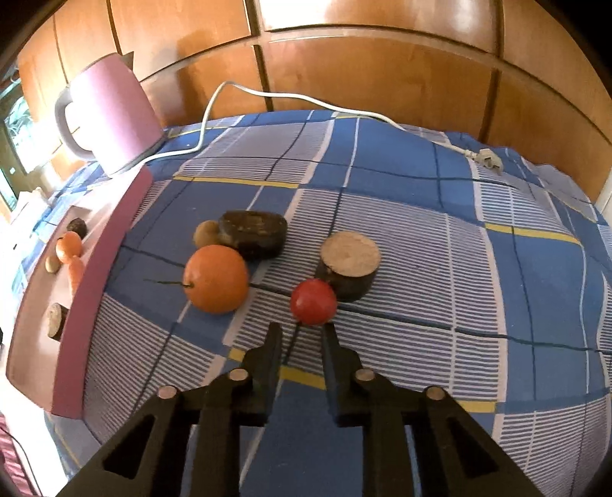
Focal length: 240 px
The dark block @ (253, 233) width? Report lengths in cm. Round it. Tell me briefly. Measured across, the dark block @ (253, 233) comes to 4 centimeters.
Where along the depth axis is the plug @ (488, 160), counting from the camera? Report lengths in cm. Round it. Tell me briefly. Measured from the camera, the plug @ (488, 160) is 19 centimeters away.
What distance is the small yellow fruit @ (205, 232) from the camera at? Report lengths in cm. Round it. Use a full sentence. From the viewpoint of this photo, the small yellow fruit @ (205, 232) is 16 centimeters away.
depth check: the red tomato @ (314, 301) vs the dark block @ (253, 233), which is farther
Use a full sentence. For the red tomato @ (314, 301) versus the dark block @ (253, 233), the deeper object is the dark block.
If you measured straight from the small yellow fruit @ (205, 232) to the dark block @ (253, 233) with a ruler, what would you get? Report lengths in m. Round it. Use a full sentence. The Euclidean distance from the small yellow fruit @ (205, 232) to the dark block @ (253, 233) measures 0.04 meters.
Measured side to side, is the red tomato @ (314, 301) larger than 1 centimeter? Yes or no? yes
